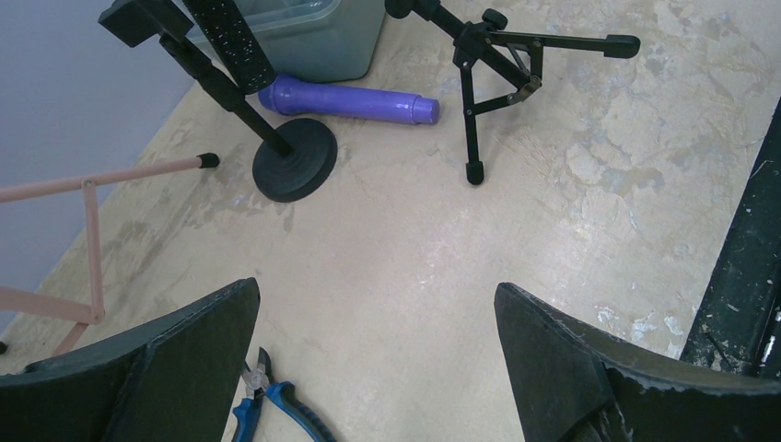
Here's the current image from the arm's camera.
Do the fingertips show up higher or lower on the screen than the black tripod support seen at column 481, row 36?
In the camera image, the fingertips appear lower than the black tripod support seen at column 481, row 36.
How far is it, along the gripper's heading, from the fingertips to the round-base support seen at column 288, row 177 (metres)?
0.258 metres or so.
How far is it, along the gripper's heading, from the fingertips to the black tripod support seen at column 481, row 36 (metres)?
0.242 metres or so.
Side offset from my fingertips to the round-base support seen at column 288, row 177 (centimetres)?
Estimate: 11.4 centimetres to the left.
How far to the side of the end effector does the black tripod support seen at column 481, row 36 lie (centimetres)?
That's 7.6 centimetres to the right.
